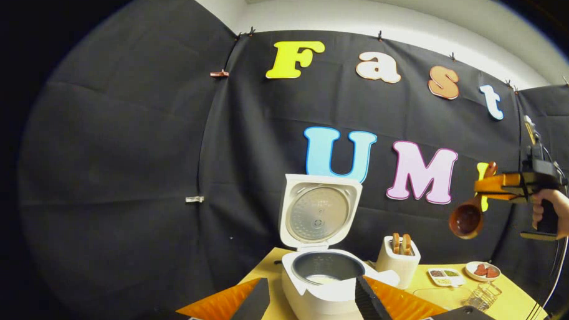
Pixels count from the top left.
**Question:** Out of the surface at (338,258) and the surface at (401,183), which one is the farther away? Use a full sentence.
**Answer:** Comparing how far the surface at (338,258) and the surface at (401,183) are from the camera, the farther is the surface at (401,183).

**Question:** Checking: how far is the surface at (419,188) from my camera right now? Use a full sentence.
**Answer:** The estimated depth of the surface at (419,188) from the camera is 744 millimeters.

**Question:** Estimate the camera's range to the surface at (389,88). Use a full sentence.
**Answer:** The distance between the camera and the surface at (389,88) comes out to 823 millimeters.

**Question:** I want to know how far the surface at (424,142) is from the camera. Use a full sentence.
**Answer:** From where the picture was taken, the surface at (424,142) is about 763 millimeters away.

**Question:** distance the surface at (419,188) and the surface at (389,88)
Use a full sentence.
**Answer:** Measured in 3D, the distance from the surface at (419,188) to the surface at (389,88) is 566 millimeters.

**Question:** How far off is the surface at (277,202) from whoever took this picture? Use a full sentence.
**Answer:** Along the camera's viewing axis, the surface at (277,202) is 888 millimeters out.

